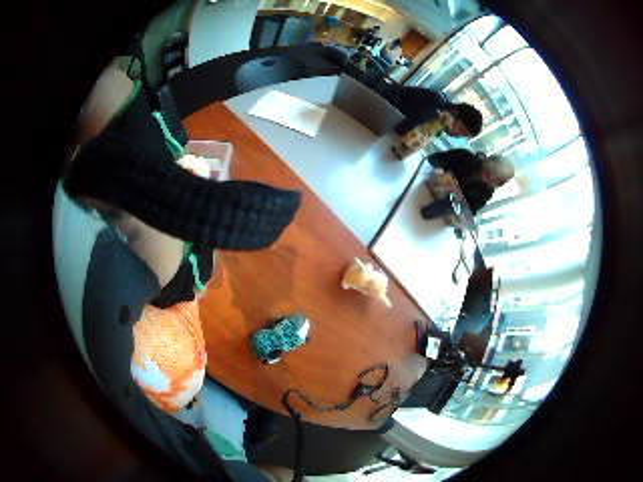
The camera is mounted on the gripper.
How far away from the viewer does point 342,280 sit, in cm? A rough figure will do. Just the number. 44
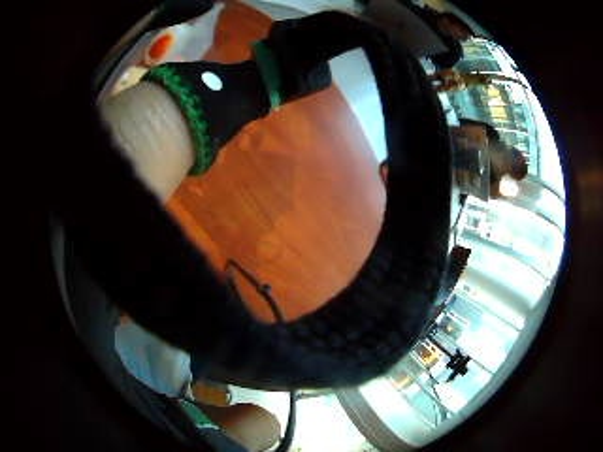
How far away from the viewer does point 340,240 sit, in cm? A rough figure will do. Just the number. 31
